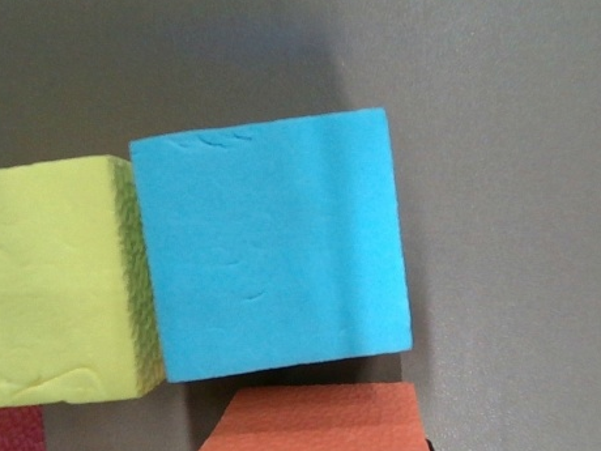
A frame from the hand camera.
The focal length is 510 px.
Would you mind estimating how wide the light blue block located at (271, 218) is in centimetres?
=> The breadth of the light blue block located at (271, 218) is about 6.0 cm.
Work out how far the light blue block located at (271, 218) is from the camera's viewpoint. [centimetres]
=> The light blue block located at (271, 218) has a depth from the camera of 12.0 cm.
What's the distance to the yellow block located at (45, 306) from the camera position in centimetres?
=> The image puts the yellow block located at (45, 306) at a depth of 12.0 cm.
